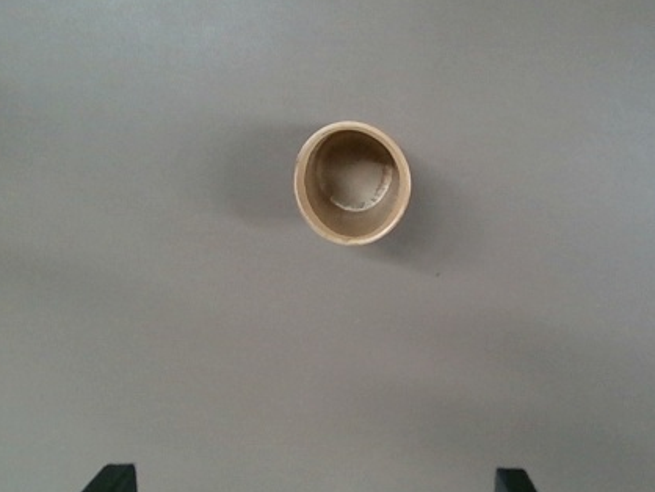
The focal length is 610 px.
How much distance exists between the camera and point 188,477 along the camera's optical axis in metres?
0.601

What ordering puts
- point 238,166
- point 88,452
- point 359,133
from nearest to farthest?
point 359,133, point 238,166, point 88,452

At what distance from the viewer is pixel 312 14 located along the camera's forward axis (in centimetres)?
51.6

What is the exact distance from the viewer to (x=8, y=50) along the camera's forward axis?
53.7 cm

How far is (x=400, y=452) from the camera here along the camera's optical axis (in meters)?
0.583

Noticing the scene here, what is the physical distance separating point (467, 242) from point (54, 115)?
382mm

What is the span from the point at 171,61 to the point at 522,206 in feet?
1.085

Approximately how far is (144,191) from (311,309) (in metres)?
0.182

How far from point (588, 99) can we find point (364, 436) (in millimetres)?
371

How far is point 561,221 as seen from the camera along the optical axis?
53.3 centimetres

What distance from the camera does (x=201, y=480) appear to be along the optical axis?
60.1 cm

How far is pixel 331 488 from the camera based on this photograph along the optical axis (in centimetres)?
59.4

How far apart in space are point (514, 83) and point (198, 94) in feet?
0.896

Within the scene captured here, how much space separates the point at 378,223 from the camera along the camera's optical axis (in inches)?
17.48

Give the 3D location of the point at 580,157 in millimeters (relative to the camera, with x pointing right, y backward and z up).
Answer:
(223, -522, 78)

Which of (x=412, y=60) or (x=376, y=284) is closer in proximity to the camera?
(x=412, y=60)

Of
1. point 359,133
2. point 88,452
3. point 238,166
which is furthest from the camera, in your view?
point 88,452

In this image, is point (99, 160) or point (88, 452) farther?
point (88, 452)

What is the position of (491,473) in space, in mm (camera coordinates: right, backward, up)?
(161, -581, -224)

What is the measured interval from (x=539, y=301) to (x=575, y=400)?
106 mm

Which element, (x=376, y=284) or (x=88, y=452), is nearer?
(x=376, y=284)

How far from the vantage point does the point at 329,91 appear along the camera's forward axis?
52.6 cm

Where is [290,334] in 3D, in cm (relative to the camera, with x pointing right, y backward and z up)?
(-3.4, -56.8, -8.3)
